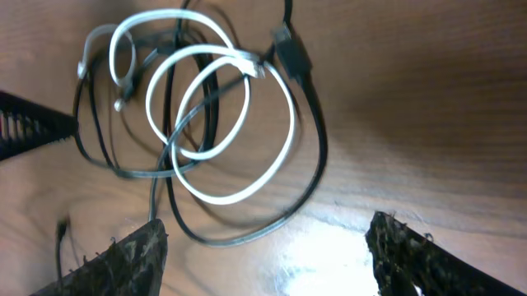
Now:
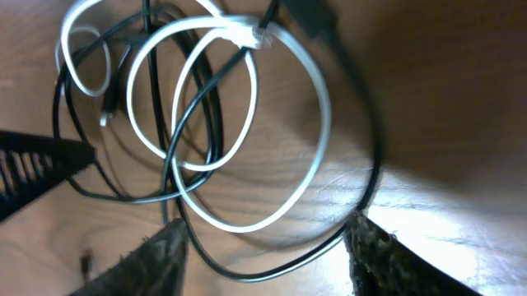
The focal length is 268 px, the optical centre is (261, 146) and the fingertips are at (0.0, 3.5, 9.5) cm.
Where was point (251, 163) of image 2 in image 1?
[231, 158]
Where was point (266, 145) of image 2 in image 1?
[245, 147]
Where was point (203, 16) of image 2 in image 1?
[220, 46]
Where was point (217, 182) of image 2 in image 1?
[203, 169]
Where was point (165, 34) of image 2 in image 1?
[189, 52]
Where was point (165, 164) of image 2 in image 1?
[163, 148]
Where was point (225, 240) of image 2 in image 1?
[198, 216]
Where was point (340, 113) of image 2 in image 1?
[302, 132]
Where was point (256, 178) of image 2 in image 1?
[233, 171]
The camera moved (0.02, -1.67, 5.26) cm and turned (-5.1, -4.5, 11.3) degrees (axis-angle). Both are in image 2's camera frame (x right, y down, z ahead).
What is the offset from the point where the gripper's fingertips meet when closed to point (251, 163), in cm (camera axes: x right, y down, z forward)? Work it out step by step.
Same point in image 1: (231, 158)
Lens distortion: small
Without the rotation = (231, 158) rotated by (5.1, 4.5, -11.3) degrees = (253, 138)
Disparity in y = 138 − 163 = -25 px
Pixels from centre = 138 − 146 = -8 px
Depth = (focal length × move down − pixels from centre × move ahead) ÷ disparity = (268 × (-1.67) − (-8) × 5.26) ÷ (-25) = (-447.56 − (-42.08)) ÷ (-25) = -405.48 ÷ (-25) = 16.2 cm
Right of the camera = (x − centre x) × depth ÷ focal length = (251 − 261) × 16.2 ÷ 268 = -0.6 cm
Down from the camera = (y − centre y) × depth ÷ focal length = (163 − 146) × 16.2 ÷ 268 = 1.0 cm
From the fingertips = (right, down, depth) − fingertips = (-0.6, 1.0, 16.2) − (0.0, 3.5, 9.5) = (-0.6, -2.5, 6.7) cm
Between the fingers? no
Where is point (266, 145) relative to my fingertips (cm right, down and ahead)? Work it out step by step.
Same point in image 1: (245, 147)
Lens distortion: small
Without the rotation = (245, 147) rotated by (5.1, 4.5, -11.3) degrees = (264, 124)
Disparity in y = 124 − 145 = -21 px
Pixels from centre = 124 − 146 = -22 px
Depth = (focal length × move down − pixels from centre × move ahead) ÷ disparity = (268 × (-1.67) − (-22) × 5.26) ÷ (-21) = (-447.56 − (-115.72)) ÷ (-21) = -331.84 ÷ (-21) = 15.8 cm
Right of the camera = (x − centre x) × depth ÷ focal length = (266 − 261) × 15.8 ÷ 268 = 0.3 cm
Down from the camera = (y − centre y) × depth ÷ focal length = (145 − 146) × 15.8 ÷ 268 = -0.1 cm
From the fingertips = (right, down, depth) − fingertips = (0.3, -0.1, 15.8) − (0.0, 3.5, 9.5) = (0.3, -3.6, 6.3) cm
Between the fingers? no
